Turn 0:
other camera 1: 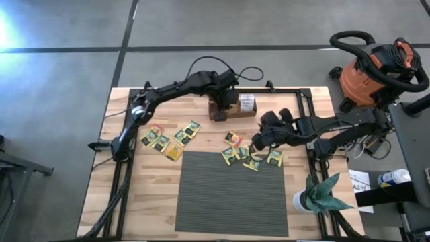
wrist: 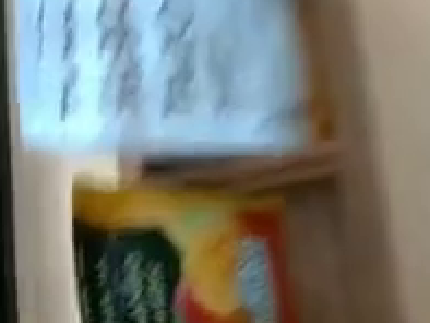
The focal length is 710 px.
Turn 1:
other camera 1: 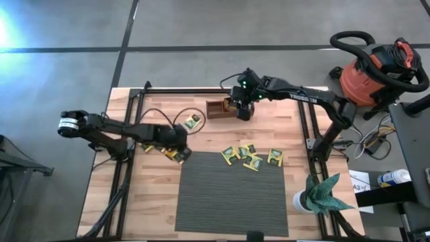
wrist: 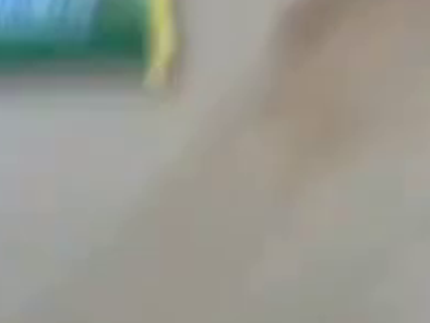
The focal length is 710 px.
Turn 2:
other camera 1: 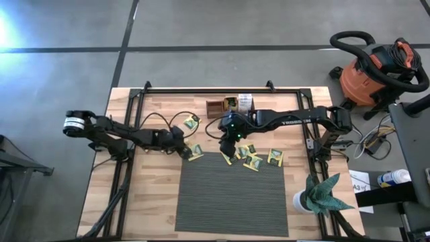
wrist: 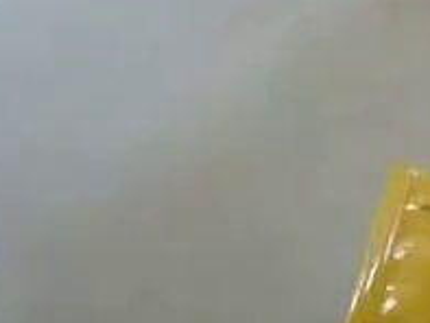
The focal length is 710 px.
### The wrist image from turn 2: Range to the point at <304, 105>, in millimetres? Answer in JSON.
{"answer_mm": 121}

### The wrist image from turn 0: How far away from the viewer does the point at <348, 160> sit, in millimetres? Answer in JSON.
{"answer_mm": 268}

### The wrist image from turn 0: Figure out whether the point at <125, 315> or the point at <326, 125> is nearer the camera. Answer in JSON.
{"answer": "point at <125, 315>"}

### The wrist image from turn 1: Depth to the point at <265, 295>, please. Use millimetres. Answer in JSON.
{"answer_mm": 166}

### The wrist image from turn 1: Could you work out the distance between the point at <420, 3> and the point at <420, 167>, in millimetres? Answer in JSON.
{"answer_mm": 44}

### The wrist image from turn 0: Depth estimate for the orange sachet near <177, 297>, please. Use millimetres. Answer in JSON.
{"answer_mm": 226}

